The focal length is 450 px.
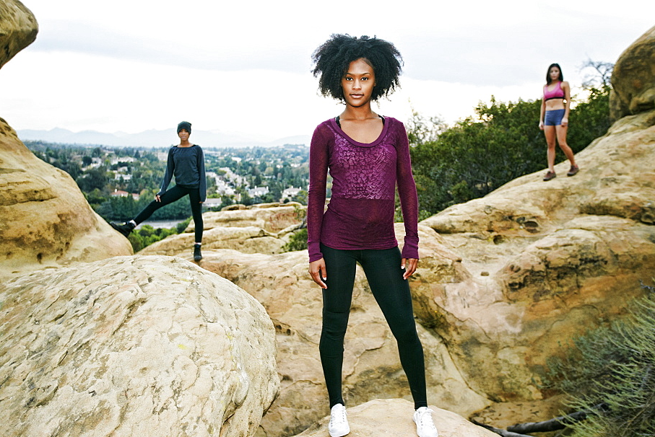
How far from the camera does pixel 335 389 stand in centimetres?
274

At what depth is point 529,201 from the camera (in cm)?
637

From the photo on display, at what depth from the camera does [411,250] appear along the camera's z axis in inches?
106

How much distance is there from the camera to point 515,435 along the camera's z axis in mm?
3991

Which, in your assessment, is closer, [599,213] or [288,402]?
[288,402]

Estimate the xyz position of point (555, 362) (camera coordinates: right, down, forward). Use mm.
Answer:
(2306, 1453, 4483)

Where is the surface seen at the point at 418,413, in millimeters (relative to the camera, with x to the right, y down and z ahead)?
(558, 1195, 2734)

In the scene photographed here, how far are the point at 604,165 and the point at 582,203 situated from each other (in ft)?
2.38

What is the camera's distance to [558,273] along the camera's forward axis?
475 cm

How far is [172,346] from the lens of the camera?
2472 mm

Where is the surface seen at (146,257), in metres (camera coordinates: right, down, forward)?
(-1.43, 0.30, 3.57)

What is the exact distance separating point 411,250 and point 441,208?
993 cm

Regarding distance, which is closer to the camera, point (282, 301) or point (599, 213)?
point (282, 301)

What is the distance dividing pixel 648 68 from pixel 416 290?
5.50m

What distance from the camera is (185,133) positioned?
18.3 ft

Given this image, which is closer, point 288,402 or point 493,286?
point 288,402

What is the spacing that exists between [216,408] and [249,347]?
30.8 inches

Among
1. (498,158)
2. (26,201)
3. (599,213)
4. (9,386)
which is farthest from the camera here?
(498,158)

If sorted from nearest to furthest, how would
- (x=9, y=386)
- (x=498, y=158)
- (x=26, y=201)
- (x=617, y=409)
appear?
(x=9, y=386) < (x=617, y=409) < (x=26, y=201) < (x=498, y=158)

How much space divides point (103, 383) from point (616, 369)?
424cm

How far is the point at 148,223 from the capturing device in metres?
32.5

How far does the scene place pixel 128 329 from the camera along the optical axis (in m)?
2.53

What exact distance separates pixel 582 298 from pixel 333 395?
3.32 meters
